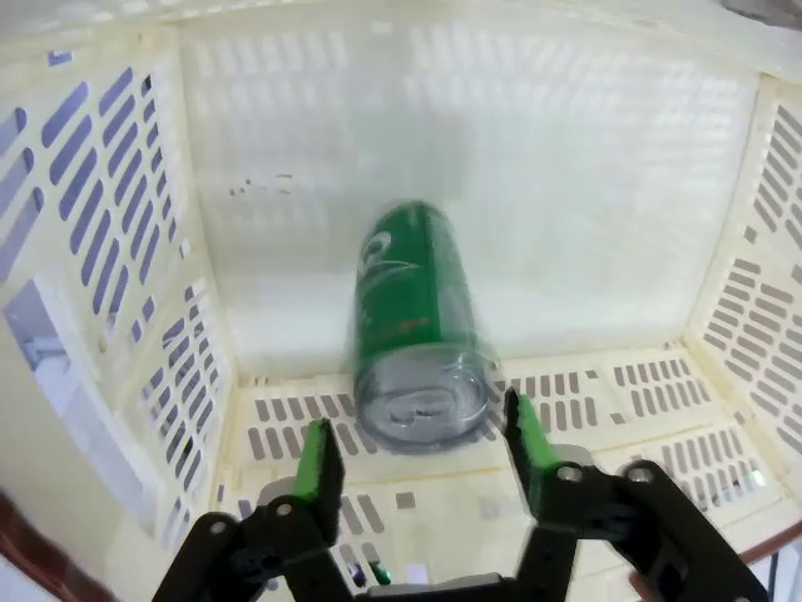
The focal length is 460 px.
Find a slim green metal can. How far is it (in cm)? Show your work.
Position in the image: (409, 301)
Edges: (355, 340), (471, 311)
Apparent span = sqrt((471 - 355)^2 + (340 - 311)^2) = 120 px
Real span: about 4.5 cm
Distance from the camera = focal length * real span / apparent span = 460 * 4.5 / 120 = 17.2 cm
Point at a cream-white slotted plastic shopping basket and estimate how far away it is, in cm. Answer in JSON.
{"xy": [501, 163], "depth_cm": 24.2}
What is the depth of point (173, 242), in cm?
20.4
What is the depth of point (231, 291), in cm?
26.9
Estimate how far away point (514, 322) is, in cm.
30.9
